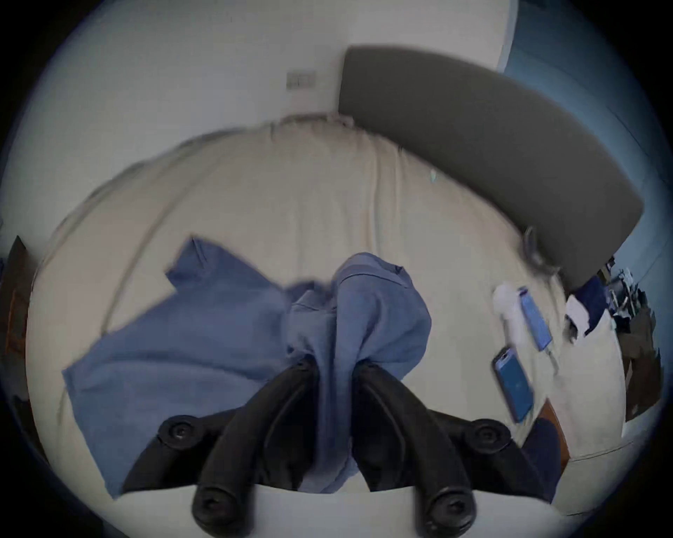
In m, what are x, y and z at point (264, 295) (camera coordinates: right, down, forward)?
(-0.097, 0.034, 0.256)

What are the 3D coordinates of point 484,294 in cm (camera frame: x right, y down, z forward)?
(29.4, 4.9, 32.5)

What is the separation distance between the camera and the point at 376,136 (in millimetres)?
768

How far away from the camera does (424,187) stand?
519 millimetres

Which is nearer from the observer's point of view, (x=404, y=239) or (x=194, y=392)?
(x=194, y=392)

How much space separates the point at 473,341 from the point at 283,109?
1254 millimetres

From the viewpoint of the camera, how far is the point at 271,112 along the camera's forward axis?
811 mm

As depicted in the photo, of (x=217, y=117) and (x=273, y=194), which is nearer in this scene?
(x=273, y=194)

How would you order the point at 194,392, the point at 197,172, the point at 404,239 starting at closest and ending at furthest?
1. the point at 194,392
2. the point at 404,239
3. the point at 197,172

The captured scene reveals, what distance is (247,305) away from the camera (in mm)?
245

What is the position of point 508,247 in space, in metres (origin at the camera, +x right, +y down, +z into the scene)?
(0.489, -0.064, 0.426)

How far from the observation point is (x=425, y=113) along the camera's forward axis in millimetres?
587

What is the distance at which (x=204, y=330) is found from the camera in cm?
21.9

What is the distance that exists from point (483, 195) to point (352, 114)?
81.5 centimetres

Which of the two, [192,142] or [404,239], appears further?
[192,142]

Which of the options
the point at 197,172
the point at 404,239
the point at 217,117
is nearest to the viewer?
the point at 404,239

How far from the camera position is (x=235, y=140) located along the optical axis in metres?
0.60

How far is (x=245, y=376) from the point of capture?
19.9 centimetres

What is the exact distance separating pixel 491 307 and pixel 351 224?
32.5cm

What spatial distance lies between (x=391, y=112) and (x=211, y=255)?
939mm

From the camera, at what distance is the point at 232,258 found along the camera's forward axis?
28.6cm

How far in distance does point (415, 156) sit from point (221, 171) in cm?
70.4

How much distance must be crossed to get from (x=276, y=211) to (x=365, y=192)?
0.21 m
